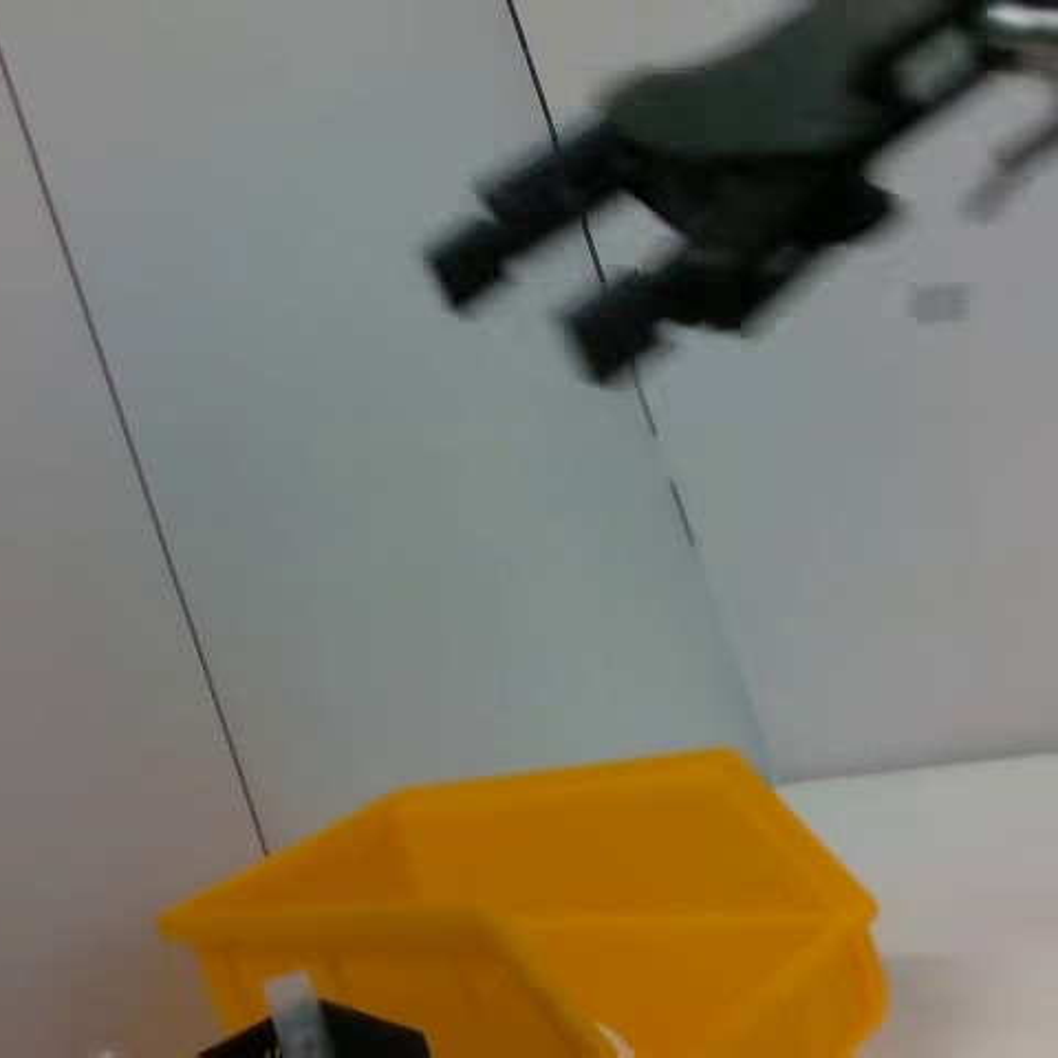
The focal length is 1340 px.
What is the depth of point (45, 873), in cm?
56.4
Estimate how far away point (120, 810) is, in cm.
59.2
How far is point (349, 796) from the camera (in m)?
0.674
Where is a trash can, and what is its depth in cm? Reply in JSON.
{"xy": [532, 904], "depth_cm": 56.3}
